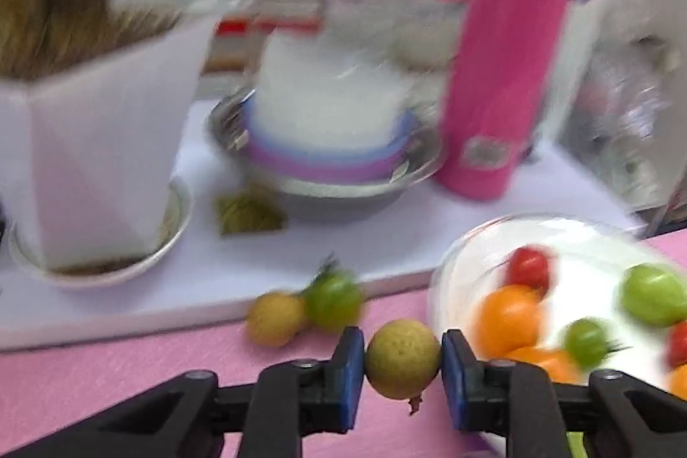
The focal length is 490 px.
How broad is the small brownish-green fruit near (404, 347)? Reply in plain English.
The small brownish-green fruit near (404, 347) is roughly 20 millimeters across.
How far away does the potted plant near (70, 108) sit from the point where this was shot? Reply in plain English.
By my estimate, the potted plant near (70, 108) is 135 millimeters from the camera.
What is the distance between the camera and the white plate near (597, 256)? Reply in plain English.
The camera sees the white plate near (597, 256) at a depth of 316 millimeters.
